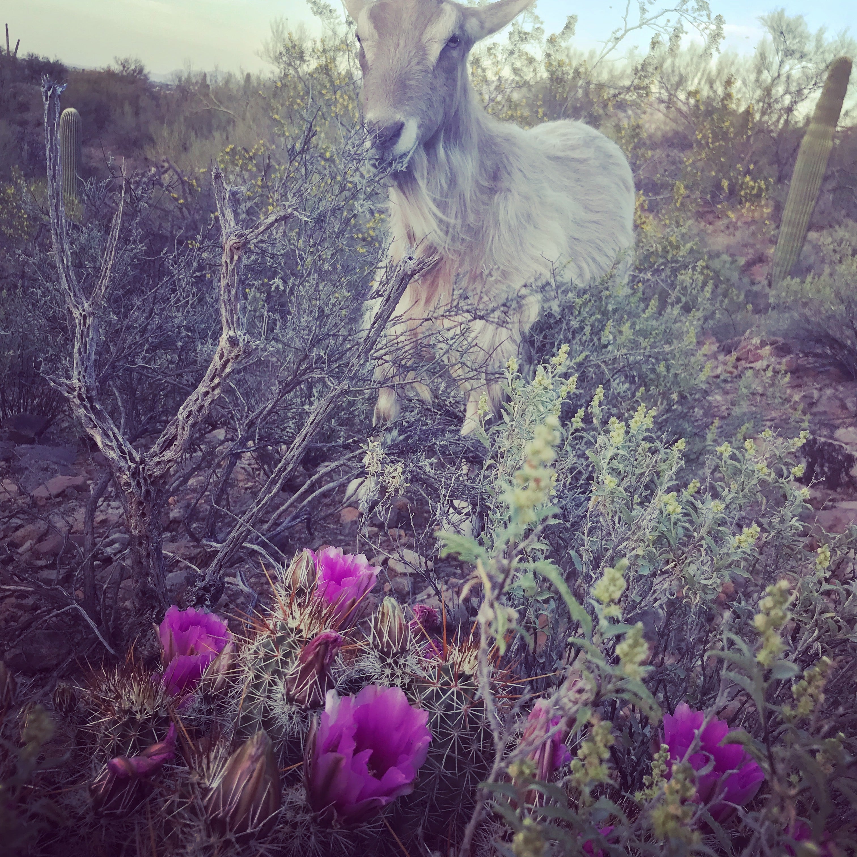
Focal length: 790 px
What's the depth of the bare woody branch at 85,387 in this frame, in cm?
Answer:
66.7 cm
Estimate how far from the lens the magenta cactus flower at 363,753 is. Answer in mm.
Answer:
458 mm
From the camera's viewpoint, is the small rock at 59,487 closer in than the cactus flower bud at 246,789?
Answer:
no
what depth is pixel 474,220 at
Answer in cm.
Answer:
125.7 cm
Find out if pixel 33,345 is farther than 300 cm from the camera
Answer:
no
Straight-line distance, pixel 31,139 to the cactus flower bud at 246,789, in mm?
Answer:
1386 mm
